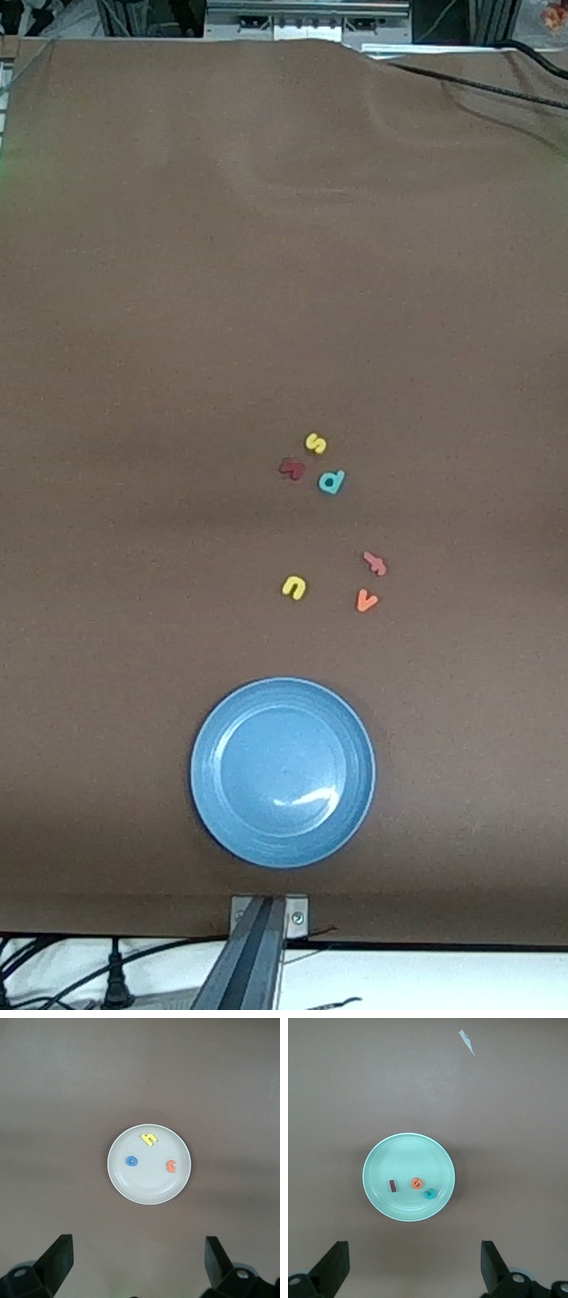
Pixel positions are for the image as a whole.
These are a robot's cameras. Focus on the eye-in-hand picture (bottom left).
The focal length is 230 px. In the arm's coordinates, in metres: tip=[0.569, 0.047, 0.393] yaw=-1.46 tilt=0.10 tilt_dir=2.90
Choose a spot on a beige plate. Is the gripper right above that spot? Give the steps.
Beige plate: at (149, 1185)
Going straight down, the gripper lands at: (155, 1149)
Gap right in the image ≈ -0.016 m
Gap up in the image ≈ -0.092 m
Image right, in the arm's axes = (cos(yaw), sin(yaw)) = (cos(-1.46), sin(-1.46)) = (0.111, -0.994)
Image up, in the arm's axes = (-sin(yaw), cos(yaw)) = (0.994, 0.111)
Move = gap right · image right + gap up · image up = -0.016 · (0.111, -0.994) + (-0.092) · (0.994, 0.111) = (-0.093, 0.006) m
Goal = tip + move = (0.569, 0.047) + (-0.093, 0.006) = (0.476, 0.053) m
Distance to move = √((-0.093)² + 0.006²) = 0.093 m
Lined up (within 0.02 m)? 0.093 ≥ 0.02, so no
